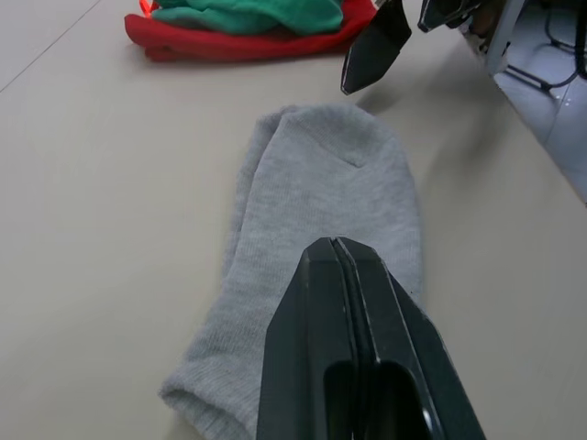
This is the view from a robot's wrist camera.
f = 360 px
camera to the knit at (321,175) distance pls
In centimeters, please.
18.7 cm.
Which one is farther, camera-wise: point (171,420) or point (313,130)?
Point (313,130).
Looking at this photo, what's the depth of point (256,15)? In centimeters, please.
30.3 cm.
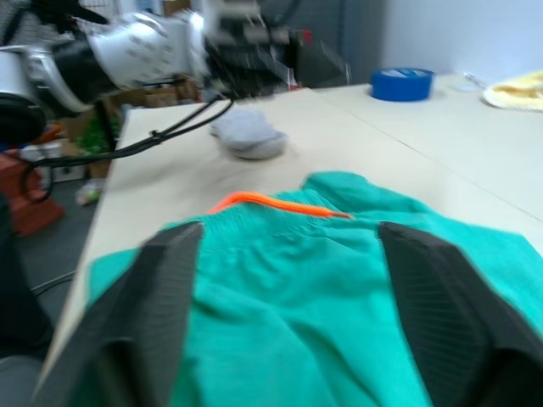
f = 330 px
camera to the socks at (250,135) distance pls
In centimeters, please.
43.1 cm.
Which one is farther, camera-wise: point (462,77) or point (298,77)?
Point (462,77).
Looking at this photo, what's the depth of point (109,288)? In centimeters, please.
6.6 cm.
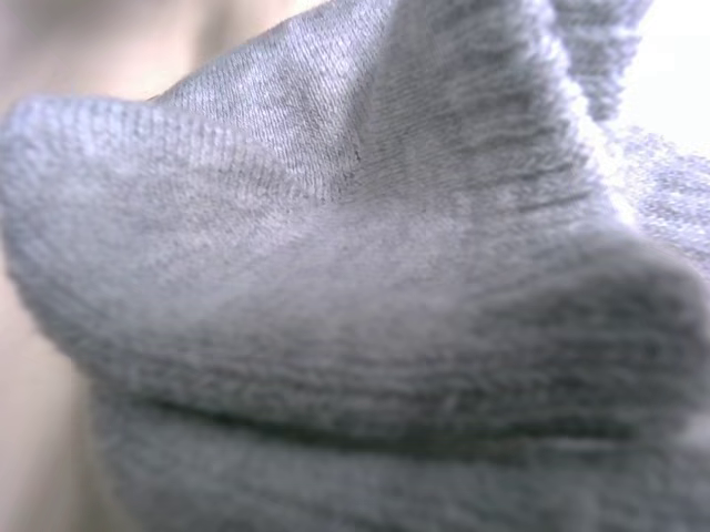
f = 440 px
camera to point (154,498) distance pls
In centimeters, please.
8.8 cm.
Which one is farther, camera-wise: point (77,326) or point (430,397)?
Point (77,326).
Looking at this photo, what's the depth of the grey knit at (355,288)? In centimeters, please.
9.4 cm.
